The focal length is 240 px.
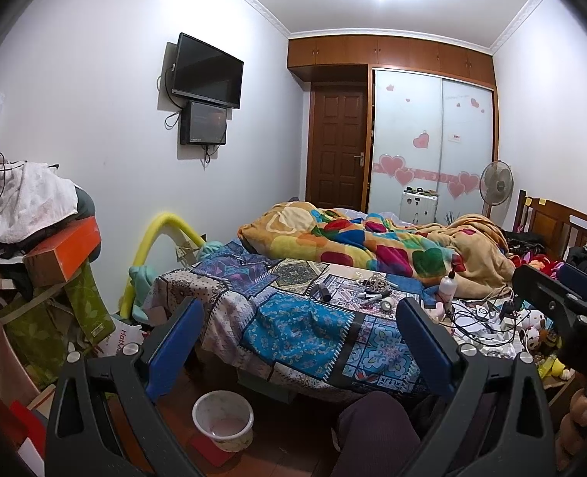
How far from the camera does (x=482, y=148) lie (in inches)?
72.61

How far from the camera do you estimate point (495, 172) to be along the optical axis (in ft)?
4.820

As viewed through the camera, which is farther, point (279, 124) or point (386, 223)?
point (279, 124)

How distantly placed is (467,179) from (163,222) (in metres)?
2.836

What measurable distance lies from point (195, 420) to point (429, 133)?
9.347ft

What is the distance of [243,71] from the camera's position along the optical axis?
5.520 ft

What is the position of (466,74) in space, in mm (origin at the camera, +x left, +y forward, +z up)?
(-1907, 1597, 1803)

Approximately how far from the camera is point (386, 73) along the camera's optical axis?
78.90 inches

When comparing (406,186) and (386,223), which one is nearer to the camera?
(386,223)

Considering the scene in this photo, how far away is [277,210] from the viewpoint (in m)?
1.265

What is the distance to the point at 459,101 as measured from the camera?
5.868 feet

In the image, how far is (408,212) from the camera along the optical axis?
6.734 ft

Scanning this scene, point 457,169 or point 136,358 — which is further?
point 457,169

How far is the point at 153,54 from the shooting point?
0.868 m

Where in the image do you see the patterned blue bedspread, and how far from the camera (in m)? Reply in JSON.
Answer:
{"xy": [299, 327], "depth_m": 0.604}

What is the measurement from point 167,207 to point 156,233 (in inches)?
7.32

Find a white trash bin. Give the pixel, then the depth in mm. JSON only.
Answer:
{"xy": [223, 419], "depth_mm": 627}

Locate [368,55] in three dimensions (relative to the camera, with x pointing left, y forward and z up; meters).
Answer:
(-0.831, 1.977, 2.050)

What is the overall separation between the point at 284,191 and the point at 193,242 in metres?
1.665
